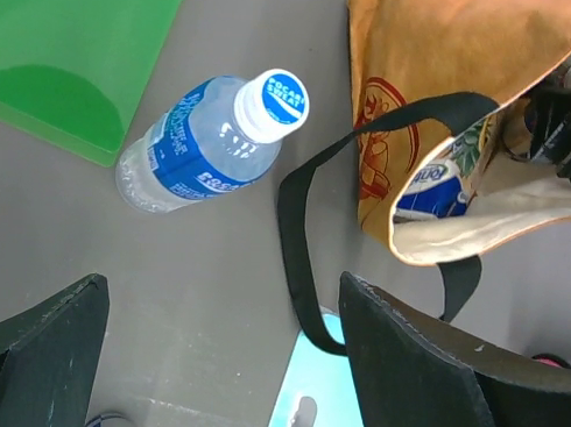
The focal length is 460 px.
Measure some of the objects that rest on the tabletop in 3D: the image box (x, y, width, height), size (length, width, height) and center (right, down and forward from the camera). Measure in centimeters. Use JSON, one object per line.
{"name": "plastic water bottle", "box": [115, 70, 195, 143], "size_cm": [5.7, 4.6, 20.6], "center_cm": [-6.6, -3.6, 29.2]}

